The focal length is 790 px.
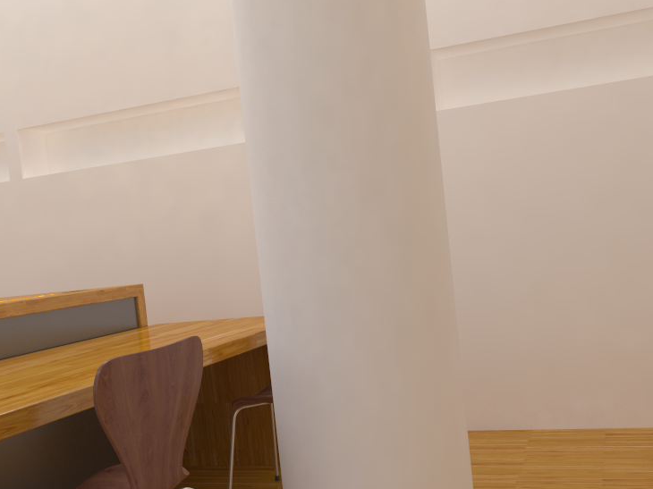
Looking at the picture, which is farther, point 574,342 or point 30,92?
point 30,92

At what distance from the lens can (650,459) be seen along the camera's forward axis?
108 inches

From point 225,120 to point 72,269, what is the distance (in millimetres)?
1113

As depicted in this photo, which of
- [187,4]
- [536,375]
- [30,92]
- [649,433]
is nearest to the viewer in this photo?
[649,433]

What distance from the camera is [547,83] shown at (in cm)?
347

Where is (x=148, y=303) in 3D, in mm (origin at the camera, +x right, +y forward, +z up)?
(-887, 3938, -295)

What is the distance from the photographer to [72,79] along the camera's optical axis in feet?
13.3

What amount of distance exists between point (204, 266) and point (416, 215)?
234cm

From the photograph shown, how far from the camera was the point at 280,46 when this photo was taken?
1607 mm

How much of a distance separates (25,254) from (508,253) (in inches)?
98.8

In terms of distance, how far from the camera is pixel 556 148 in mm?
3257

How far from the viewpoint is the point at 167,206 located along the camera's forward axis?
3884 mm

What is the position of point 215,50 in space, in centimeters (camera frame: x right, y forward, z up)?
(-52, 377, 91)

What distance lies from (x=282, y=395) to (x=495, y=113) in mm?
2028

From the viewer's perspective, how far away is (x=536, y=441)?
3134mm

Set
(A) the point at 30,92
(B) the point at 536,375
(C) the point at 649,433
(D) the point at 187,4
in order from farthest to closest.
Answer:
(A) the point at 30,92, (D) the point at 187,4, (B) the point at 536,375, (C) the point at 649,433

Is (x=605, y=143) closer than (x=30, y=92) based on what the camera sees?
Yes

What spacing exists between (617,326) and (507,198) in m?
0.68

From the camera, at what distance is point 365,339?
5.17ft

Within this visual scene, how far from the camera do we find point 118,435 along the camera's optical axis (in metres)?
1.44

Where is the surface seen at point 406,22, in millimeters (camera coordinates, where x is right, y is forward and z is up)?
(163, 1641, 451)

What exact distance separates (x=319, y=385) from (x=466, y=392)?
1.94 m

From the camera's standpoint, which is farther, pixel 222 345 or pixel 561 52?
pixel 561 52
